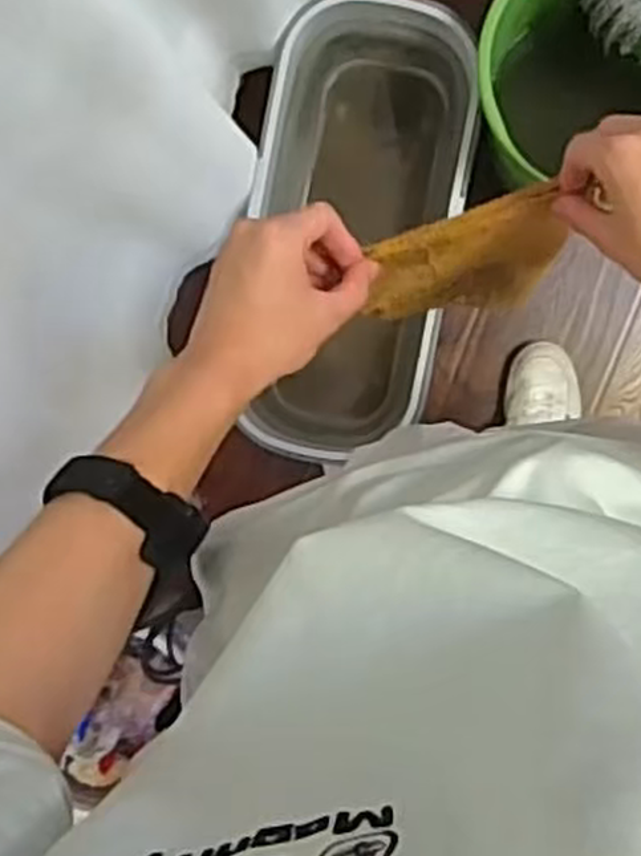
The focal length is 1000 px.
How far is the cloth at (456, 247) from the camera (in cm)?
66.1
